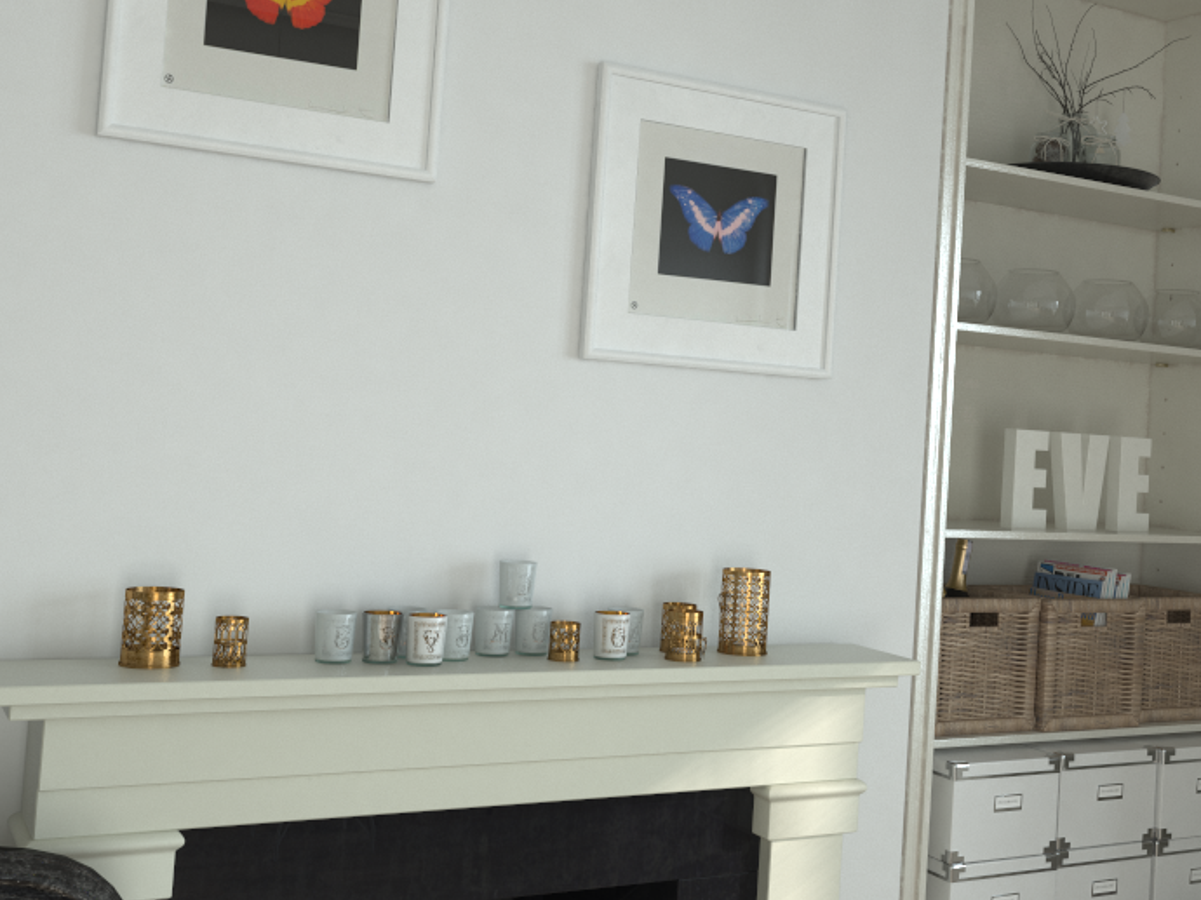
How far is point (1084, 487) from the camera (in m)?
3.323
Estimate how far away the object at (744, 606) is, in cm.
261.8
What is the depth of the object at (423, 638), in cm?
228.7
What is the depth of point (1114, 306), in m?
3.352
